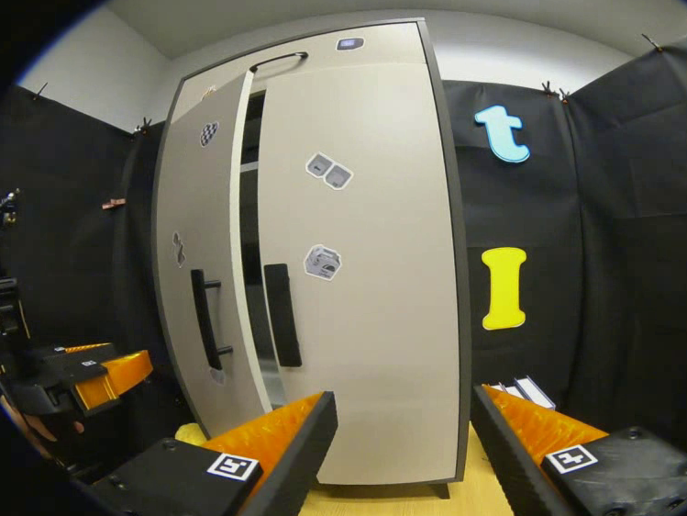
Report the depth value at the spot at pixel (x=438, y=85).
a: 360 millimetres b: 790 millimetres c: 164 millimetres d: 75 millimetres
a
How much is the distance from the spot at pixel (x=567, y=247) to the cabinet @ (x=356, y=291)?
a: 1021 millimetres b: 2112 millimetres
a
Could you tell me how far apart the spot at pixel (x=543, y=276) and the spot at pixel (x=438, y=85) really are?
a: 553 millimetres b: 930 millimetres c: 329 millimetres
b
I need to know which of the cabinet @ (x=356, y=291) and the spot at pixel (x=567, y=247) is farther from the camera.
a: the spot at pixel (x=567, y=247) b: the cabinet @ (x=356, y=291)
a
